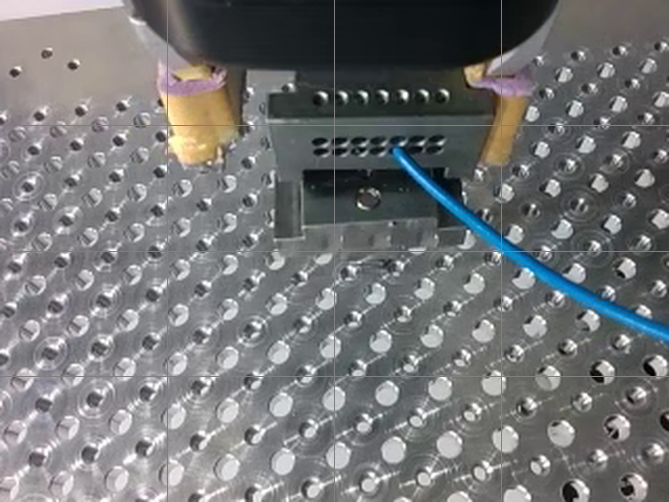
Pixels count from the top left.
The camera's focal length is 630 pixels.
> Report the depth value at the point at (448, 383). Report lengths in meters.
Estimated at 0.237 m.
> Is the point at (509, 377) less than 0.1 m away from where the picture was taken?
no
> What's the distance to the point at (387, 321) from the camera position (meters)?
It's 0.250 m away.
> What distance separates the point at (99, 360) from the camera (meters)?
About 0.254 m.
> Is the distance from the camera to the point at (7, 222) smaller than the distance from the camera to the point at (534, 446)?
no
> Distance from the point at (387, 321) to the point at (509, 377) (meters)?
Best guess: 0.050 m.
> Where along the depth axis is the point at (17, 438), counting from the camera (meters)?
Estimated at 0.244 m.
